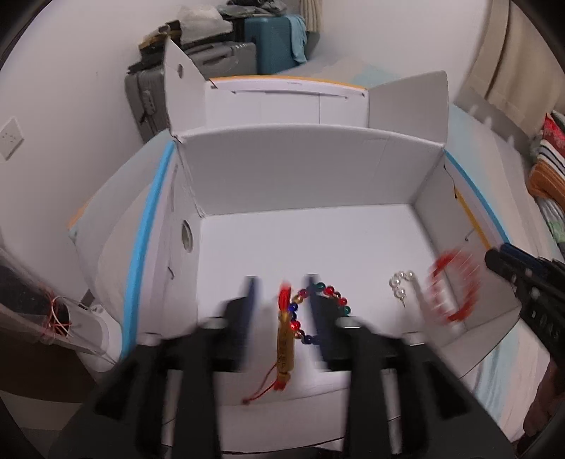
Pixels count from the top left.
camera-to-spot at (x=101, y=285) distance:
23 centimeters
distance camera to the spot at (x=152, y=248):
12 centimeters
sensor-to-spot at (x=409, y=86) distance:
26 centimeters
the spot at (x=104, y=264) depth:
24 centimeters
